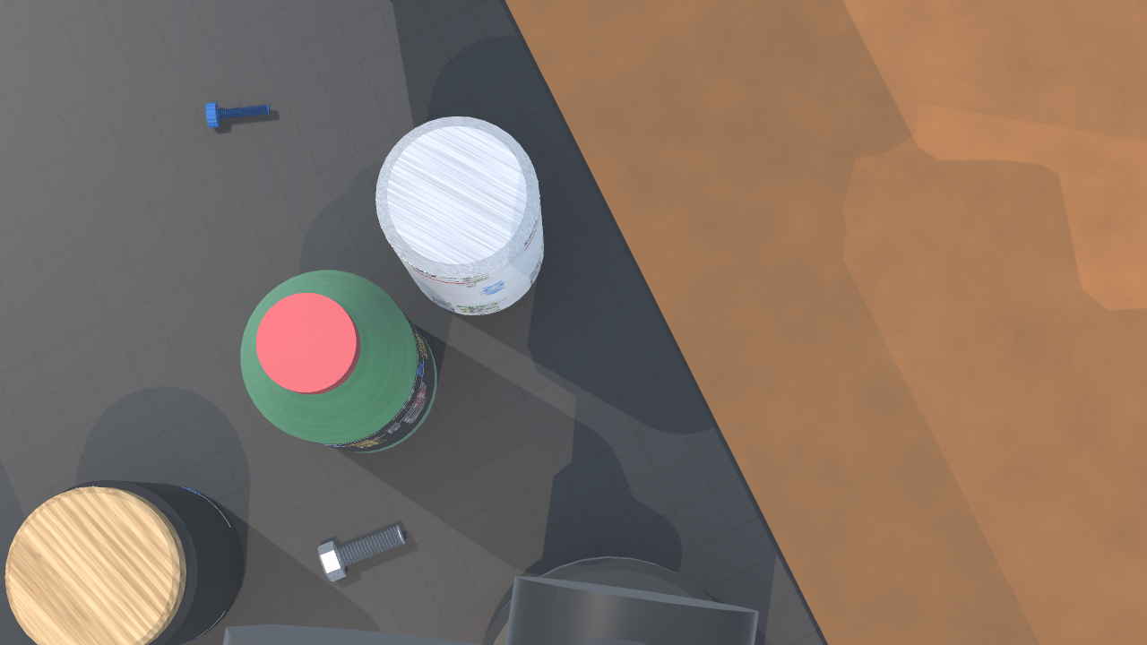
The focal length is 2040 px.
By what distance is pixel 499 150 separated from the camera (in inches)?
25.88

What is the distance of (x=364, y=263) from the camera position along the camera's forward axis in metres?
0.789

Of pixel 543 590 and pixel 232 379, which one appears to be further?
pixel 232 379

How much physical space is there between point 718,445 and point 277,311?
0.753 feet

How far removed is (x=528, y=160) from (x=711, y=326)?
2.794 feet

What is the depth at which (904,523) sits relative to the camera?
148.9 centimetres

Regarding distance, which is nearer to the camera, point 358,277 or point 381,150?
point 358,277

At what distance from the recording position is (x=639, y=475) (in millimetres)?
782

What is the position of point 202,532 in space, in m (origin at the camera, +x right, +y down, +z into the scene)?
(-0.127, 0.072, 0.700)

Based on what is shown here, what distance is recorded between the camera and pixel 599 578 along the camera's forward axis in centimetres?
74.3

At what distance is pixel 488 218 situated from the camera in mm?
655

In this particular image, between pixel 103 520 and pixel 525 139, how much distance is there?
9.19 inches

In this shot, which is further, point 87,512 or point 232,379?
point 232,379

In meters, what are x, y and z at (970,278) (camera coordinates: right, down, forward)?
(0.293, -0.033, 1.506)

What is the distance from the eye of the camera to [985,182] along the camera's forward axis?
1.513 m

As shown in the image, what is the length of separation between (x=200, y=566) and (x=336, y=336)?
0.117 metres

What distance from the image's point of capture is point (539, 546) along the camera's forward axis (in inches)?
30.67
